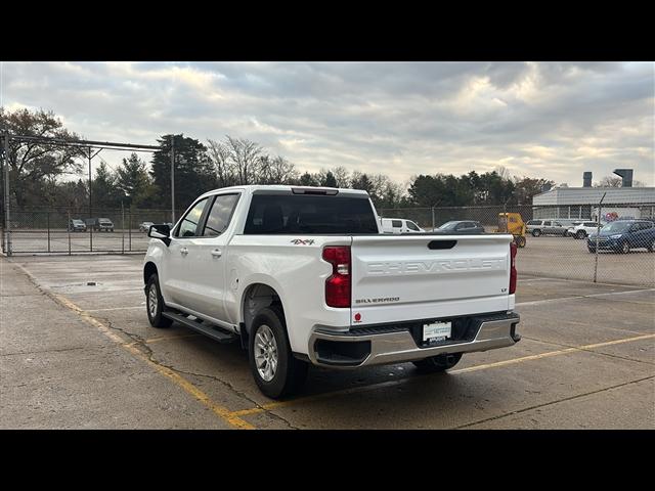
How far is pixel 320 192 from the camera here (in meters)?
6.02

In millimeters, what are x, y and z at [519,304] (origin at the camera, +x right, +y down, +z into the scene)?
(3947, 1211, 10742)

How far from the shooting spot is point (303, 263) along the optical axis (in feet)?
13.8

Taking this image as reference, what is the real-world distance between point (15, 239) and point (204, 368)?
30.3m

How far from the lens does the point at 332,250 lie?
394cm

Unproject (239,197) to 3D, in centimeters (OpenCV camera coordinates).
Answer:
(-97, -53, 578)

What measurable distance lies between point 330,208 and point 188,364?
2405mm

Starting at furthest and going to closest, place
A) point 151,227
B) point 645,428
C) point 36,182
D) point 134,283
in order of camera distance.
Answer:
point 36,182 > point 134,283 > point 151,227 > point 645,428

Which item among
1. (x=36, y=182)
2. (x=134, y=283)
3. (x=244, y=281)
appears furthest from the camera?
(x=36, y=182)

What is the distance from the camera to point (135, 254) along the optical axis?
82.5 feet

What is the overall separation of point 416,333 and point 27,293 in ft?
33.7

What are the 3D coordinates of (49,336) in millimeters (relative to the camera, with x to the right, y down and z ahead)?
(-3870, 1262, 7273)

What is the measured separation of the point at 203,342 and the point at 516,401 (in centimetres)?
410

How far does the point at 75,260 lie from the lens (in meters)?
21.5

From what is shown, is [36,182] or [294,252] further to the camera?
[36,182]

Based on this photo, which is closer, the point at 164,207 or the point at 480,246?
the point at 480,246

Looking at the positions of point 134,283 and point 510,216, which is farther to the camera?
point 510,216

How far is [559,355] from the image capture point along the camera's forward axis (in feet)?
21.5

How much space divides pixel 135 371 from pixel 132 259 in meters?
17.7

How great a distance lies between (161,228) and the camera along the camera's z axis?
744 centimetres

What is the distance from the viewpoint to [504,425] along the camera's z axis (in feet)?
14.0

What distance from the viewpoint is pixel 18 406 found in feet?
14.8

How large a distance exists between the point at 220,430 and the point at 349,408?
117 cm
